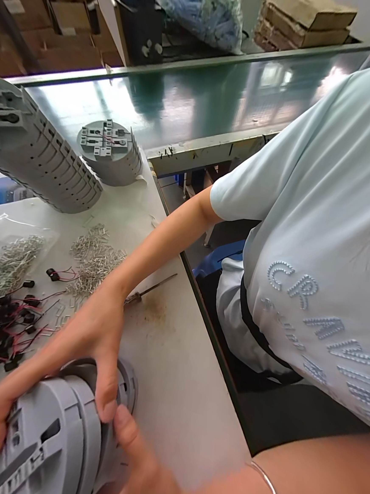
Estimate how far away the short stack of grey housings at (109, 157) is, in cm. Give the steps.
Edges: (110, 119), (110, 186)
Actual size ≈ 14.3 cm
Size in pixels = 186 − 119 = 67 px
Focal length ≈ 170 px
Depth = focal length × actual size / size in pixels = 170 × 14.3 / 67 = 36.3 cm
